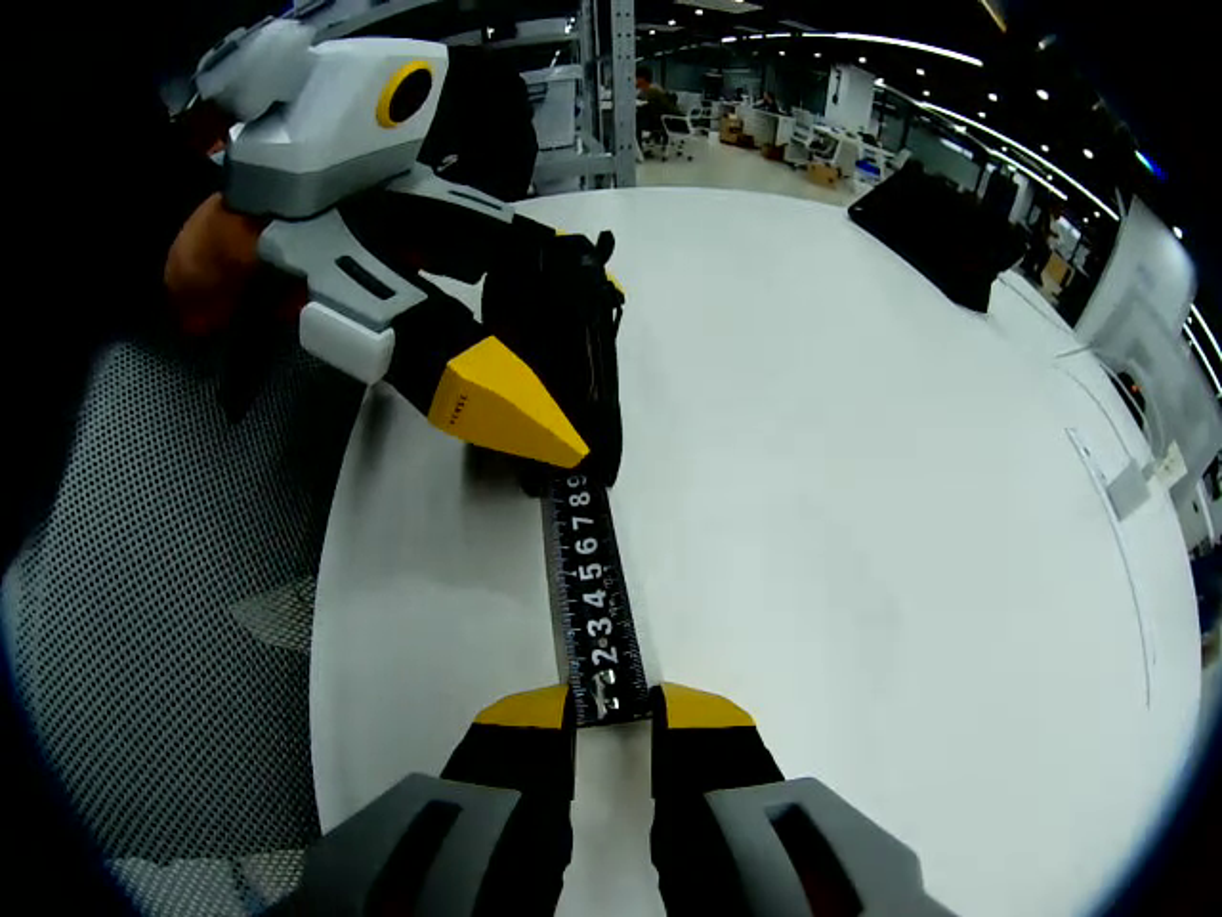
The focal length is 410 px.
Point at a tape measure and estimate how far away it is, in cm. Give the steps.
Location: (592, 612)
Edges: (552, 607), (627, 591)
Size in the image = sqrt((627 - 552)**2 + (607 - 591)**2) = 77 px
True size ~ 2.4 cm
Depth = focal length * true size / size in the image = 410 * 2.4 / 77 = 12.8 cm
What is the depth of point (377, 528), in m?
0.167
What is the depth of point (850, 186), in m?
2.625
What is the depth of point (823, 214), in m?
0.382
